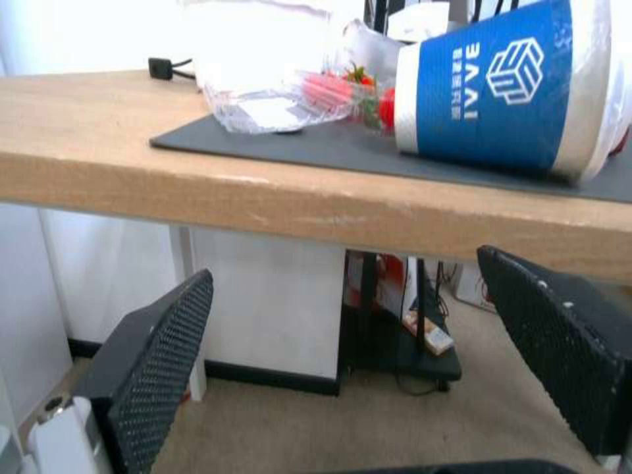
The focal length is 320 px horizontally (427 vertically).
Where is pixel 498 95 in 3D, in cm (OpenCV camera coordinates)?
(10.0, -6.2, 17.8)

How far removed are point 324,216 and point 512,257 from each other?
0.09 metres

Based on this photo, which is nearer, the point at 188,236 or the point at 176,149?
the point at 176,149

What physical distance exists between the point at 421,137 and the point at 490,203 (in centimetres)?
6.0

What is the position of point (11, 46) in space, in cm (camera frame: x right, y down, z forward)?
(-76.2, -37.0, 78.9)

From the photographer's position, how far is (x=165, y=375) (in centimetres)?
8.5

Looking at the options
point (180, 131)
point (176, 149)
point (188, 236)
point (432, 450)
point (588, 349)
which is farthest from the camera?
point (432, 450)

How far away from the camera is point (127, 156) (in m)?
0.18

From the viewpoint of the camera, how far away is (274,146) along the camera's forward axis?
213 millimetres

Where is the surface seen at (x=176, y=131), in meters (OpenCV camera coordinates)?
(-0.100, -0.060, 0.227)

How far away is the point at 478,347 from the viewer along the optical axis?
127.4 centimetres

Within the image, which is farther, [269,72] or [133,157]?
[269,72]

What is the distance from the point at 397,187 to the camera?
173 millimetres

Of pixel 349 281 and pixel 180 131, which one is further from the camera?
pixel 349 281

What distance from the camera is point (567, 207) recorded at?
0.539ft

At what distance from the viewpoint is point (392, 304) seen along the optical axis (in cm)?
117.9

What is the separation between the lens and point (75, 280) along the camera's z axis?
38.28 inches

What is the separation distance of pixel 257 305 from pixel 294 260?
16.3 centimetres

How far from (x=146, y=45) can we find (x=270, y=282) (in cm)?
54.7

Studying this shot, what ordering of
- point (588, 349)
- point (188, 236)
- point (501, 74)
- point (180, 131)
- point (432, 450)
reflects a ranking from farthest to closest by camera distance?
point (432, 450), point (188, 236), point (180, 131), point (501, 74), point (588, 349)

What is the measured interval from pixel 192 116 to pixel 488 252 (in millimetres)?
265

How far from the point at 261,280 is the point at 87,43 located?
2.035ft

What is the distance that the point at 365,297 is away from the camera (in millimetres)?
1053
